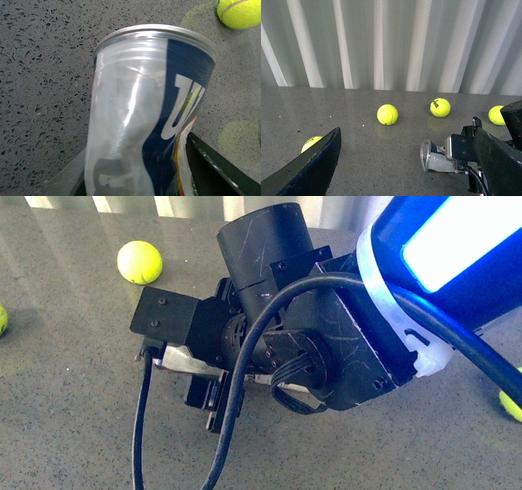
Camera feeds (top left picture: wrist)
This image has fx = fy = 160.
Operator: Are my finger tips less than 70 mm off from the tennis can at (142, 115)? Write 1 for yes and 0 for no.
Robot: 1
